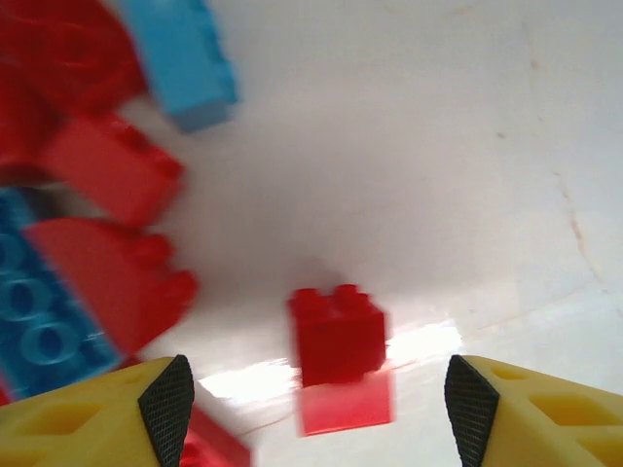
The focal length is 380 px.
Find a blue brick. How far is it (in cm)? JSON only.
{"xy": [187, 68], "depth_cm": 11.2}
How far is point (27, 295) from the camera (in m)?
0.12
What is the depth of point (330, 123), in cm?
15.1
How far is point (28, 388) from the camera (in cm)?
11.8
